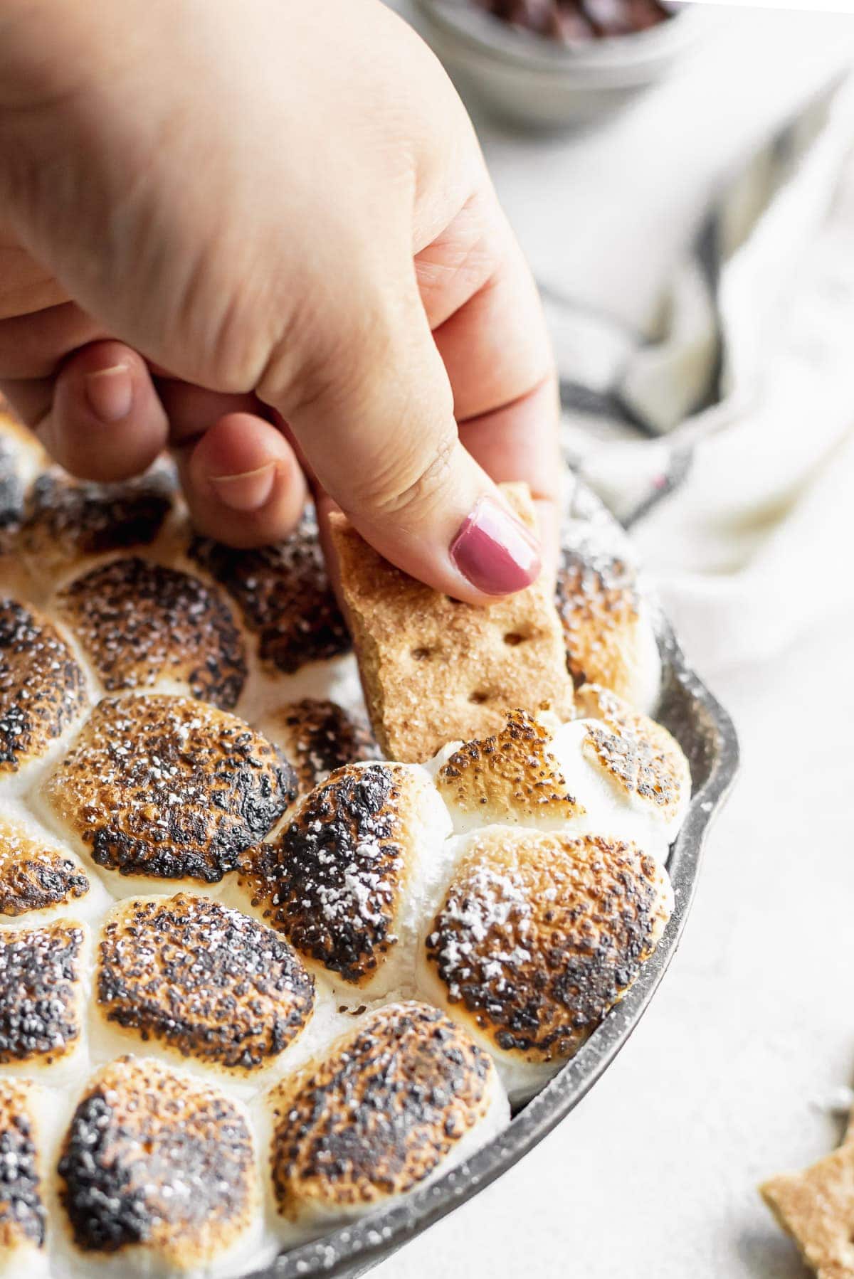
How far does the broken cracker piece at (447, 651) lie from the point of view of this shot, in centimetres? 30.3 centimeters
How far does the toasted marshmallow at (539, 942) lie from the point of view of this shot, in centimetres? 26.7 centimeters
How far does the point at (95, 506) lie from the point of view of this shot, in centimetres? 33.5 centimeters
How far does the point at (229, 850) lie from the point of view of this shot, in centimetres? 28.1 centimeters
How far does the point at (517, 385) lie from the point of view of this shot, in centimetres? 34.4 centimeters
